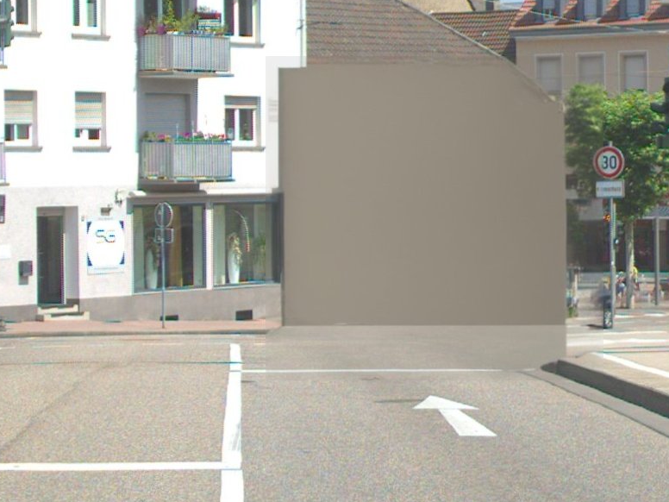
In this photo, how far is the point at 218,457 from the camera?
17969mm

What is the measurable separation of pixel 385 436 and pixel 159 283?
185 feet

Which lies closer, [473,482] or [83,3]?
[473,482]

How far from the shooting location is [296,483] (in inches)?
636

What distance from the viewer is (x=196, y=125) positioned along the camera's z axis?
7761 cm

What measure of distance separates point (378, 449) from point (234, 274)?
60379 millimetres

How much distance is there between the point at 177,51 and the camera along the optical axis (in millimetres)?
75986

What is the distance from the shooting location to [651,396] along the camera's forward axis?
80.3 feet

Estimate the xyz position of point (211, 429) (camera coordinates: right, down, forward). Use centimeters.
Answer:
(-84, 122, 2030)

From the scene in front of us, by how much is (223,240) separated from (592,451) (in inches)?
2385

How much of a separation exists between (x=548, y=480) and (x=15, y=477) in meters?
2.98

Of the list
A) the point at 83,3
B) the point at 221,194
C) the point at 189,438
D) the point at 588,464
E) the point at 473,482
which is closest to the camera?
the point at 473,482

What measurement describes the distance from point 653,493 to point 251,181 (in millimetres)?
63878

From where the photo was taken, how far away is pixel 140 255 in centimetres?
7537

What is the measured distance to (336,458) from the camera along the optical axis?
17908 millimetres

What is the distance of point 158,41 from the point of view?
249 ft

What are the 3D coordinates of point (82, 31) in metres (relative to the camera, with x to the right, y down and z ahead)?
(-6.24, -5.41, 73.43)

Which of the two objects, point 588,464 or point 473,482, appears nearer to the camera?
point 473,482

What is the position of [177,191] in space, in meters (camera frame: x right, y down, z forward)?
(-4.07, -1.55, 76.74)

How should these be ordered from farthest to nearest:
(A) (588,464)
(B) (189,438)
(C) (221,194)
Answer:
1. (C) (221,194)
2. (B) (189,438)
3. (A) (588,464)

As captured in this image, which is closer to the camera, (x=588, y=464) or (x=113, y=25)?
(x=588, y=464)

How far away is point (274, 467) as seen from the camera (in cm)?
1719

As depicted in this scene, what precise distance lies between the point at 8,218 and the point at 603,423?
50.9 m
